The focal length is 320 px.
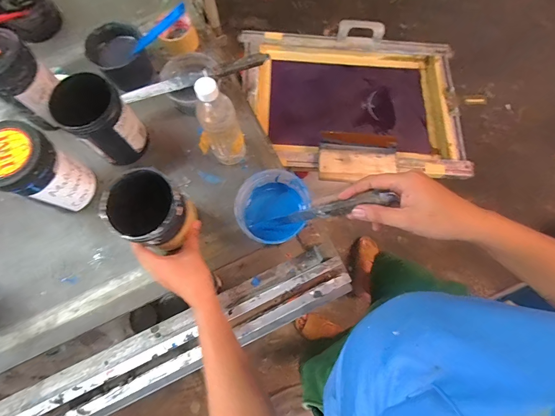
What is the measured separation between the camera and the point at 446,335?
327 millimetres

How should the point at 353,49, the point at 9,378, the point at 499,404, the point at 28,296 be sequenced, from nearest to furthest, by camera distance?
the point at 499,404
the point at 28,296
the point at 353,49
the point at 9,378

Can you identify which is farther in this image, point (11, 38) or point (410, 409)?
point (11, 38)

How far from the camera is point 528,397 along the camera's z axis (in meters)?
0.225

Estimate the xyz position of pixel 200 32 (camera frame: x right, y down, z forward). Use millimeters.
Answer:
(-173, -394, 724)

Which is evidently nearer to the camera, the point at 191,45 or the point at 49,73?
the point at 49,73

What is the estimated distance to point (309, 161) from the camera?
74.7cm

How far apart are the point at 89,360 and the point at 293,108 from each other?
0.682 metres

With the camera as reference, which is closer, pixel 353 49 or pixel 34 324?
pixel 34 324

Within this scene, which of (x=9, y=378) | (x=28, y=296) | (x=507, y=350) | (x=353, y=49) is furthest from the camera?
(x=9, y=378)

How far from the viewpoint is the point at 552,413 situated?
0.674 feet

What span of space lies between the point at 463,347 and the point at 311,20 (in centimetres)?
186.7

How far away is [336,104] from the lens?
32.12 inches

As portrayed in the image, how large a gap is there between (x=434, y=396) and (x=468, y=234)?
0.552ft

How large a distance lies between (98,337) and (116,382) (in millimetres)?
808

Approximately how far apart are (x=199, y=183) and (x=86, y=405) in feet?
1.364

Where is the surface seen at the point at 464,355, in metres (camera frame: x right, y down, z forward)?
(0.173, 0.136, 0.297)

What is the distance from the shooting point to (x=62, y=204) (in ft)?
1.866

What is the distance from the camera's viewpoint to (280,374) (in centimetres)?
135.6

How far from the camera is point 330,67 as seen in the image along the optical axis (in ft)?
2.727

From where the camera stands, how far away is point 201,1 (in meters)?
0.736

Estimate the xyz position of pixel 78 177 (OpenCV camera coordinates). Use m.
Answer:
(-0.353, -0.054, 0.571)
